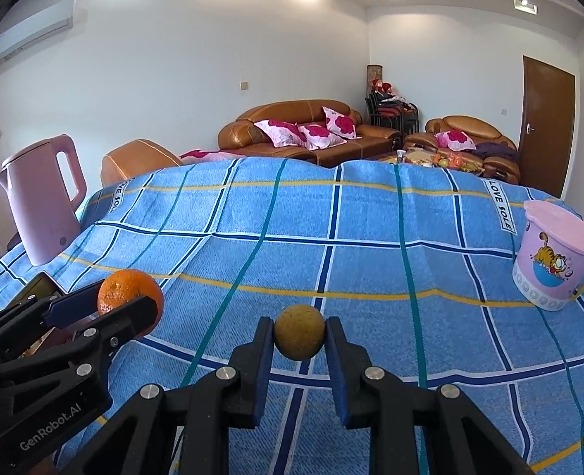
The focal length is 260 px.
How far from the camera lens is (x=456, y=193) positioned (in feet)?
0.87

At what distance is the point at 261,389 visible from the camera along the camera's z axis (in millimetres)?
75

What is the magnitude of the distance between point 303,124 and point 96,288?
2749 millimetres

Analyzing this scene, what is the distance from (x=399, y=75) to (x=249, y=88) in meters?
2.52

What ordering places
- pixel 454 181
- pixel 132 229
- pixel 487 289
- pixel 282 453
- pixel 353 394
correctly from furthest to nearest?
pixel 132 229 > pixel 454 181 > pixel 487 289 > pixel 282 453 > pixel 353 394

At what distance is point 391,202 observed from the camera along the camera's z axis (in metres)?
0.28

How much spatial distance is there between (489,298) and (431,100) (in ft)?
13.35

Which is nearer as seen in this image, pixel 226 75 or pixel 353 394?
pixel 353 394

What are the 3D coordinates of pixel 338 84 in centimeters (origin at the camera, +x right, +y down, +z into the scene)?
(65.0, -222.6, 315.6)

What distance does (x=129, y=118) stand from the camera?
5.578 feet

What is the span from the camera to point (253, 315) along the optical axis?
0.19m

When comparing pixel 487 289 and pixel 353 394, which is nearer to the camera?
pixel 353 394

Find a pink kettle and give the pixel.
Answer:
(44,197)

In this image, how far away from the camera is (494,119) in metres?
2.43

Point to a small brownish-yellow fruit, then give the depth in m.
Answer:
(299, 332), 0.105 m

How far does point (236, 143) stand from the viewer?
7.193 feet

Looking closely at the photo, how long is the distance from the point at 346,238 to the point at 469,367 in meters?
0.18

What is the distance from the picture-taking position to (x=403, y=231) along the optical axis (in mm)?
266

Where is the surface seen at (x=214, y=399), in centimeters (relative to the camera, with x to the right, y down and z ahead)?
(-2.3, 4.7, 6.1)
